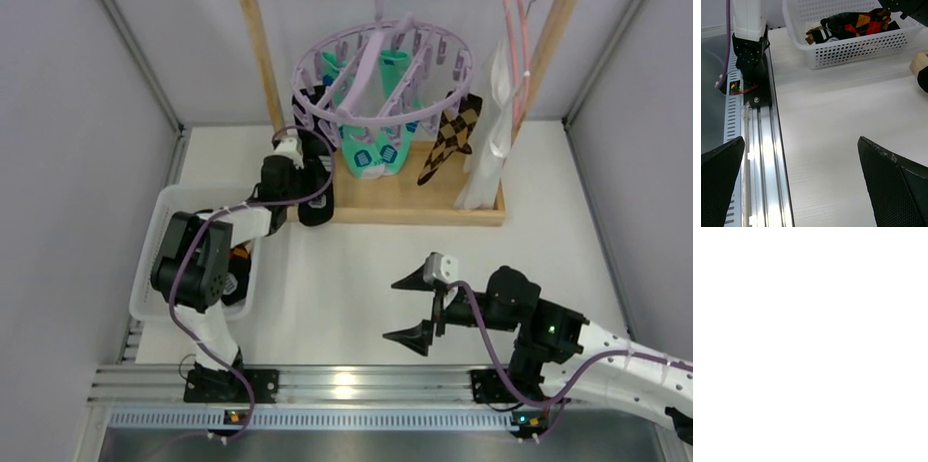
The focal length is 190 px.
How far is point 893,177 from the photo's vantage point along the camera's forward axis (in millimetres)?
94

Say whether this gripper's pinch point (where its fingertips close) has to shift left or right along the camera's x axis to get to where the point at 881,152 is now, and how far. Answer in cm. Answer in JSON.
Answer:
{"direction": "right", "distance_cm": 5.1}

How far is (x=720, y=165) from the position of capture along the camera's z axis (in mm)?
103

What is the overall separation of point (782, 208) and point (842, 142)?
173 mm

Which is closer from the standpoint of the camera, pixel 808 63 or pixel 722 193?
pixel 722 193

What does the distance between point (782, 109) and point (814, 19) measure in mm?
347

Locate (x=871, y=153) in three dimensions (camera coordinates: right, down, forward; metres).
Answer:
(0.037, 0.026, 0.124)

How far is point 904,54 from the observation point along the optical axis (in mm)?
540

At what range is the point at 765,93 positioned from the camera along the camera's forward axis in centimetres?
46.5

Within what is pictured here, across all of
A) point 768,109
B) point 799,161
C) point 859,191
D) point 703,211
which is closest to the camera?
point 703,211

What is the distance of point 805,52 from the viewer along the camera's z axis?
43.9 cm

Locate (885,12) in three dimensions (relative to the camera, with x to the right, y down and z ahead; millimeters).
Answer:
(193, -274, 511)

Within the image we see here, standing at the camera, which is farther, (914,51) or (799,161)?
(914,51)

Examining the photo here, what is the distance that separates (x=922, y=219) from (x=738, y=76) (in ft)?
1.745

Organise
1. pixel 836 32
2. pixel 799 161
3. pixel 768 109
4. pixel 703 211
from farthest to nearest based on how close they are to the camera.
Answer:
pixel 836 32 → pixel 768 109 → pixel 799 161 → pixel 703 211

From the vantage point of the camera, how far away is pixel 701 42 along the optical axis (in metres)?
0.617

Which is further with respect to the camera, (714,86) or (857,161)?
(714,86)

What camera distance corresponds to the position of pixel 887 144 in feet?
1.279

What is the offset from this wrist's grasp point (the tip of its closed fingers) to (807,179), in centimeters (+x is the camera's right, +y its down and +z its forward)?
(-0.2, 10.6, 20.6)

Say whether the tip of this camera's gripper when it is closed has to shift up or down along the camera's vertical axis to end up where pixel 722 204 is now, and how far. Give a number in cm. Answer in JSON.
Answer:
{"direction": "down", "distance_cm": 3.3}

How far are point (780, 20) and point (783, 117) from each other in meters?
0.450

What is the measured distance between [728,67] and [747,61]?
165 millimetres

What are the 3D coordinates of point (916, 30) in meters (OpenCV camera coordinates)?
(0.238, -0.195, 0.445)

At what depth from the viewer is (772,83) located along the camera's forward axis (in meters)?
0.499

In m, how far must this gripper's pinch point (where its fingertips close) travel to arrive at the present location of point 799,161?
0.240

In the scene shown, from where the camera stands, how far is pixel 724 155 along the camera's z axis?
0.359 feet

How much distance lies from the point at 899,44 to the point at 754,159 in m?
0.460
